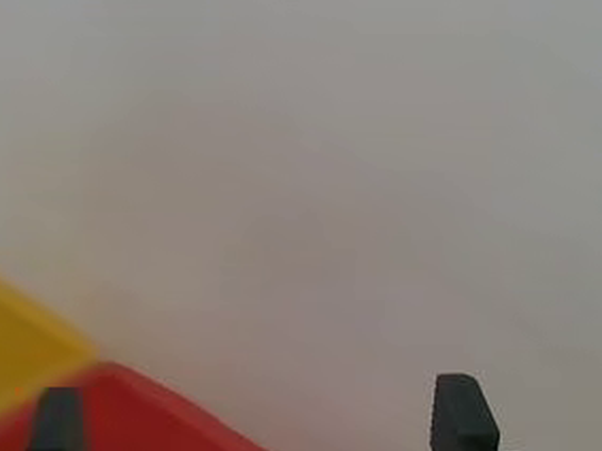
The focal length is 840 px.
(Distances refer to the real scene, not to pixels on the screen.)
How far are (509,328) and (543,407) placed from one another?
4.0cm

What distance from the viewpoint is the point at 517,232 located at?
367mm

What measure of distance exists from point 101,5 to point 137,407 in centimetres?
20.9

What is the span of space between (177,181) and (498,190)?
173 mm

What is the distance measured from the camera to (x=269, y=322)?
45.1 centimetres

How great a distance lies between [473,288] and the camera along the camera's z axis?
1.270 ft

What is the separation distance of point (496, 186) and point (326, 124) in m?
0.083

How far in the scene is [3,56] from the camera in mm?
476

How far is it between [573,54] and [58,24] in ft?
0.888

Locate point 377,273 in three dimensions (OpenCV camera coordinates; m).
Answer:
(0.036, 0.023, 0.410)

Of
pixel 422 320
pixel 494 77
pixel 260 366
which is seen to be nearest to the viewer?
pixel 494 77

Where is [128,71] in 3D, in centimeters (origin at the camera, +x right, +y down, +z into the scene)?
(-9.3, -8.3, 44.1)

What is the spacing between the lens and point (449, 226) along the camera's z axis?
0.383 m

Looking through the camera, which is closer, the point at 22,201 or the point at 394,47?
the point at 394,47

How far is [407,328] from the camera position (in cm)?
41.3

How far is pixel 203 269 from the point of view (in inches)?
18.16

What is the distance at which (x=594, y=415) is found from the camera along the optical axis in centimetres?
37.8

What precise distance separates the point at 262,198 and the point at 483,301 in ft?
0.393

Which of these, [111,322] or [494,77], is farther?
[111,322]

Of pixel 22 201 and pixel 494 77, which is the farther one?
pixel 22 201

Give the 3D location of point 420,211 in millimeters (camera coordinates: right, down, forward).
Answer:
(53, -6, 388)

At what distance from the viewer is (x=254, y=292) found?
0.450 metres

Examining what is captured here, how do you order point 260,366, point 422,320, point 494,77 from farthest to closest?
point 260,366
point 422,320
point 494,77
